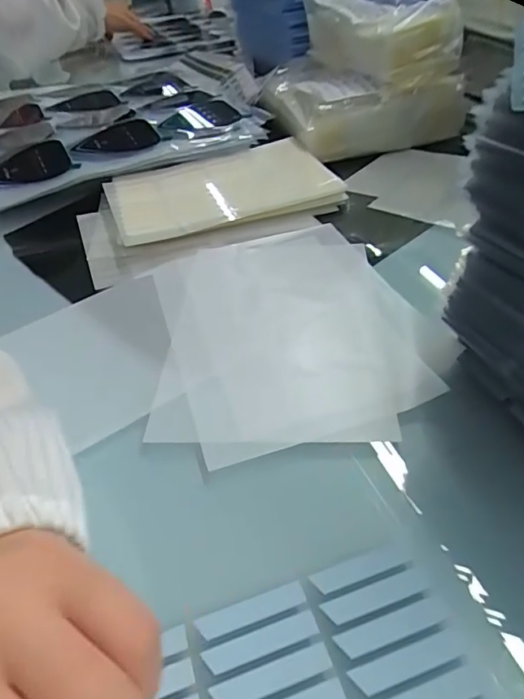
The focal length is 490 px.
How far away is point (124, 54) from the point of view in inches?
35.95

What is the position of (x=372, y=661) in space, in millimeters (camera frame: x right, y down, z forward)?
(38, 109, 172)

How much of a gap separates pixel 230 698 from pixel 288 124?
478 millimetres

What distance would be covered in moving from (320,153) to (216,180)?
0.105 metres

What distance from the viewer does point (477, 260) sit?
21.8cm

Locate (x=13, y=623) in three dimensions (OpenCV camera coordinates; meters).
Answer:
(-0.057, 0.062, 0.111)

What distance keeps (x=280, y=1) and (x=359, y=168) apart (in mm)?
281

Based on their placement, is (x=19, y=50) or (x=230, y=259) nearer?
(x=230, y=259)

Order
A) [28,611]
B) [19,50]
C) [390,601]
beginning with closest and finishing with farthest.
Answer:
[28,611] < [390,601] < [19,50]

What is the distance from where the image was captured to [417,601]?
18.5 centimetres

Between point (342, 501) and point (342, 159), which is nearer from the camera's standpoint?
point (342, 501)

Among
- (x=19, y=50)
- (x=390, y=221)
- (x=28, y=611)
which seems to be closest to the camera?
(x=28, y=611)

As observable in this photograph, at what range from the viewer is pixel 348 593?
7.42 inches

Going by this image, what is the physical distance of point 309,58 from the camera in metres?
0.573

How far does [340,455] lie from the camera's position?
9.41 inches

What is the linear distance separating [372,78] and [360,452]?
1.339ft

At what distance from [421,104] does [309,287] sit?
0.275 m

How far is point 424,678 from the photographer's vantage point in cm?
16.7

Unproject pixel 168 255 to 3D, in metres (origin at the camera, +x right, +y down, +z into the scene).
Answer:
(-0.075, -0.075, 0.389)

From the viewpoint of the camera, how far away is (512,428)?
0.243 meters

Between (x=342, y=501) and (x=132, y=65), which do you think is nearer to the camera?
(x=342, y=501)

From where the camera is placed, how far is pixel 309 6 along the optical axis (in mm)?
556

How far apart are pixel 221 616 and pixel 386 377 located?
14.6 cm
